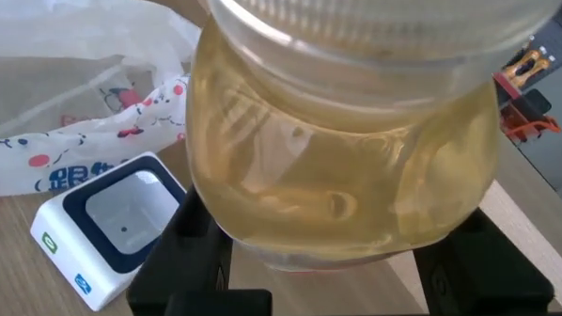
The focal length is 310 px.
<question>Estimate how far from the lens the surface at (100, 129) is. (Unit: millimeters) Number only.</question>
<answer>295</answer>
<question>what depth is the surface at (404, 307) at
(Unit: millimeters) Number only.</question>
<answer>475</answer>
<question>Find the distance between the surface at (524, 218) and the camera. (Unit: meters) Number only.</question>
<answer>0.312</answer>
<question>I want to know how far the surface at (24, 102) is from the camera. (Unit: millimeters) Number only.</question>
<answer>328</answer>
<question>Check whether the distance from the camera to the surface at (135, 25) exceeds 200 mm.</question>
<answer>yes</answer>
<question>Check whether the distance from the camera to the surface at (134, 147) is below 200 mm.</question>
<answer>no</answer>
